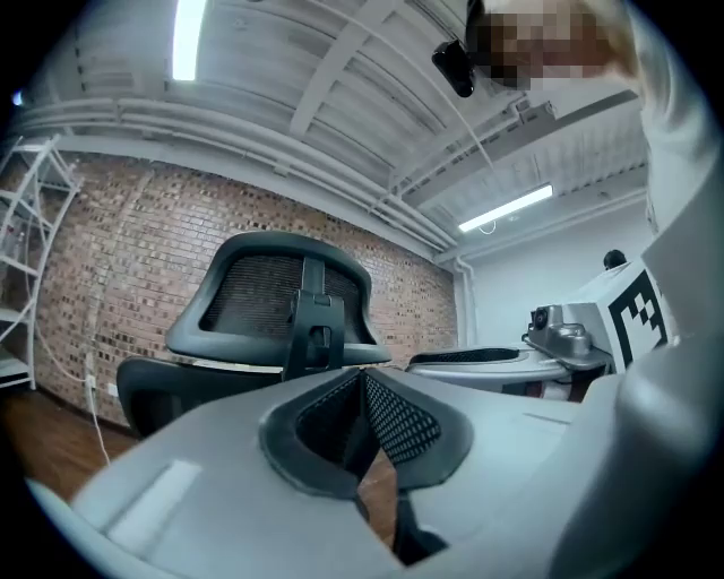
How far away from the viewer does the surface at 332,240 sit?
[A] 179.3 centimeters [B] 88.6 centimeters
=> [A]
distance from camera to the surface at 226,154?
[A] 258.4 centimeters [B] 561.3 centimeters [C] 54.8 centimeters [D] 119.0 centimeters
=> [D]
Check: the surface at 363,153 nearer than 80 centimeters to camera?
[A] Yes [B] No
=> [B]
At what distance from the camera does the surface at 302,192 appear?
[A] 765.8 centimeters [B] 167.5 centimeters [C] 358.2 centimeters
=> [B]
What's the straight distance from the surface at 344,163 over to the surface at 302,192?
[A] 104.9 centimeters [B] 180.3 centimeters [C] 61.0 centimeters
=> [C]
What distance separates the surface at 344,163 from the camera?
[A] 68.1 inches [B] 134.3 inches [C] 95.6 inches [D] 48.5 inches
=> [A]
